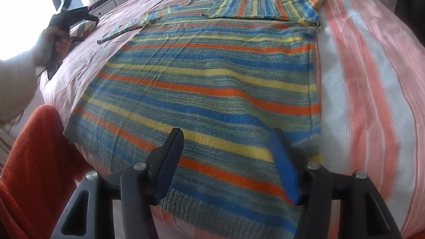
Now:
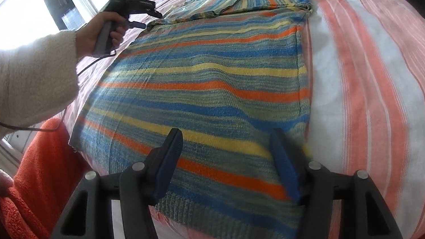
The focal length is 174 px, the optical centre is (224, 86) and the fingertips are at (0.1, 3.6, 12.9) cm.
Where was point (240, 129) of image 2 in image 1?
[256, 137]
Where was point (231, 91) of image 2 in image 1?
[248, 100]
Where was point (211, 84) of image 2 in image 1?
[228, 91]
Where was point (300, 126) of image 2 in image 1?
[311, 138]
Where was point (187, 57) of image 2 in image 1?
[200, 60]
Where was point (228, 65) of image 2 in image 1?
[244, 73]
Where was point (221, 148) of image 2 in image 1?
[238, 154]
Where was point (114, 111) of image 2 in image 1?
[119, 106]
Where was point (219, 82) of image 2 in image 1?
[236, 90]
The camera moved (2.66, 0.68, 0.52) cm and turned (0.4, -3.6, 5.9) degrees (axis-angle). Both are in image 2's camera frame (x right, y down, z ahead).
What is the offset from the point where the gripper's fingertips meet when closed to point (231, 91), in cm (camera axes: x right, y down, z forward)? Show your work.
In image 1: (248, 100)
Lens distortion: small
With the camera's turn undone = (248, 100) rotated by (-0.4, 3.6, -5.9) degrees = (261, 98)
Shift in x = 261 − 231 = 30 px
Pixels from centre = 261 − 224 = 37 px
Depth = (focal length × move right − pixels from centre × move ahead) / shift = (174 × 2.66 − 37 × 0.52) / 30 = (462.84 − 19.24) / 30 = 443.6 / 30 = 14.8 cm
Right of the camera = (x − centre x) × depth / focal length = (231 − 224) × 14.8 / 174 = 0.6 cm
Down from the camera = (y − centre y) × depth / focal length = (91 − 86) × 14.8 / 174 = 0.4 cm
Offset = (right, down, depth) − fingertips = (0.6, 0.4, 14.8) − (0.1, 3.6, 12.9) = (0.5, -3.2, 1.9) cm
Would the fingertips close on that exact spot? no
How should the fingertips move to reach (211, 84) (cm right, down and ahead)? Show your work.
In image 1: (228, 91)
Lens distortion: small
With the camera's turn undone = (228, 91) rotated by (-0.4, 3.6, -5.9) degrees = (240, 91)
Shift in x = 240 − 211 = 29 px
Pixels from centre = 240 − 224 = 16 px
Depth = (focal length × move right − pixels from centre × move ahead) / shift = (174 × 2.66 − 16 × 0.52) / 29 = (462.84 − 8.32) / 29 = 454.52 / 29 = 15.7 cm
Right of the camera = (x − centre x) × depth / focal length = (211 − 224) × 15.7 / 174 = -1.2 cm
Down from the camera = (y − centre y) × depth / focal length = (84 − 86) × 15.7 / 174 = -0.2 cm
Offset = (right, down, depth) − fingertips = (-1.2, -0.2, 15.7) − (0.1, 3.6, 12.9) = (-1.3, -3.8, 2.8) cm
Would the fingertips close on that exact spot? no
